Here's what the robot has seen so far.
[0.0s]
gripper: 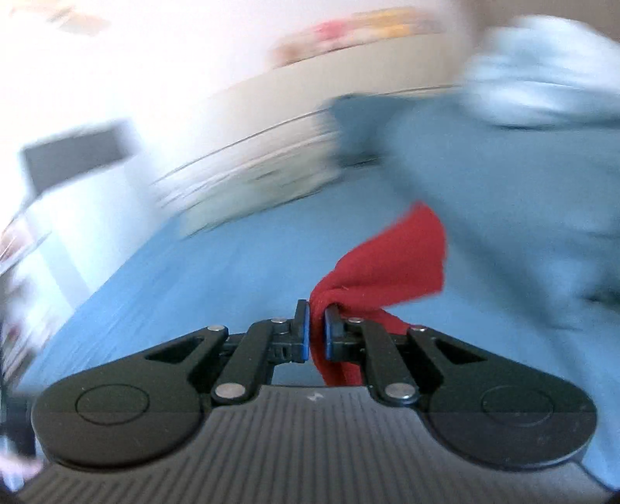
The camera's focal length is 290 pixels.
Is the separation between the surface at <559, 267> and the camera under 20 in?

Yes.

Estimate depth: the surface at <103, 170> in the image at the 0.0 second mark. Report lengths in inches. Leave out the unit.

47.1

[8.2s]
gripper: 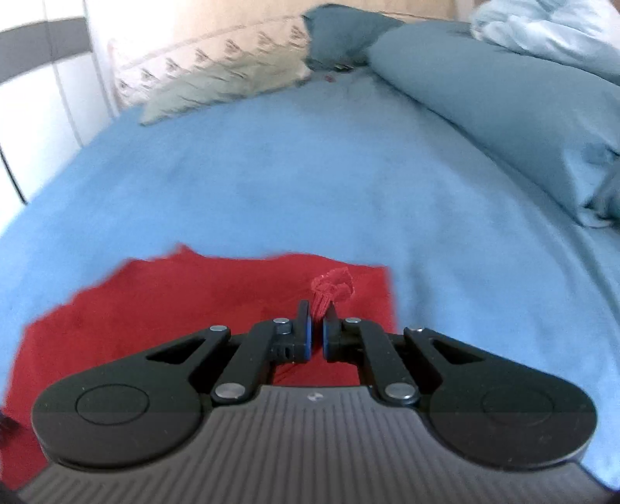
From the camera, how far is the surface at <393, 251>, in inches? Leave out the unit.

10.8

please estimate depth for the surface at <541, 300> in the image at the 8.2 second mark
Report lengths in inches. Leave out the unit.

7.9

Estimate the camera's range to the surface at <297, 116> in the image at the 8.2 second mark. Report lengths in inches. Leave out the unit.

25.6

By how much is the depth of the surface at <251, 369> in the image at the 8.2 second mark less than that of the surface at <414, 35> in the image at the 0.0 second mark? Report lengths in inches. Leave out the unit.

40.6

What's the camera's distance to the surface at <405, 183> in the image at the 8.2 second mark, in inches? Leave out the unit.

14.3

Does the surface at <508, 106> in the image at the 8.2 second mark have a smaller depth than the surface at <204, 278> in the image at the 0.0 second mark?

Yes.

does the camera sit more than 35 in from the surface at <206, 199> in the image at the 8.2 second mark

No.

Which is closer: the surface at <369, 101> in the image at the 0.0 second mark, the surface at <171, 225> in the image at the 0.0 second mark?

surface at <369, 101> in the image at the 0.0 second mark

